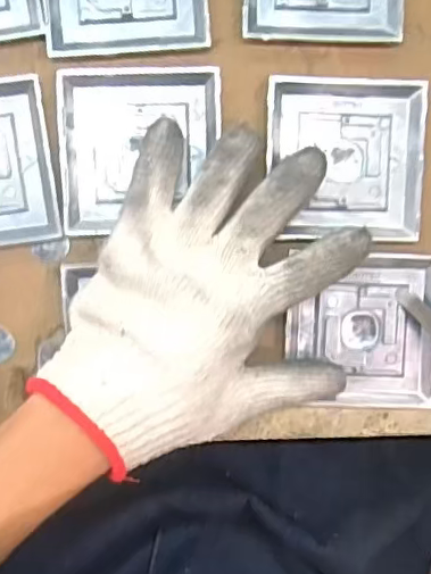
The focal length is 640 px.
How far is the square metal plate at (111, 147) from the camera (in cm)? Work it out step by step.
Edge pixels: (104, 67), (104, 236)
Physical size: about 9.6 cm
Size in the image = 236 - 67 = 169 px
Distance from the camera = focal length * physical size / size in the image = 640 * 9.6 / 169 = 36.4 cm
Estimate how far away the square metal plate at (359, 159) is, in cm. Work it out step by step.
Edge pixels: (376, 79), (377, 242)
Physical size: about 9.3 cm
Size in the image = sqrt((377 - 376)^2 + (242 - 79)^2) = 163 px
Distance from the camera = focal length * physical size / size in the image = 640 * 9.3 / 163 = 36.5 cm
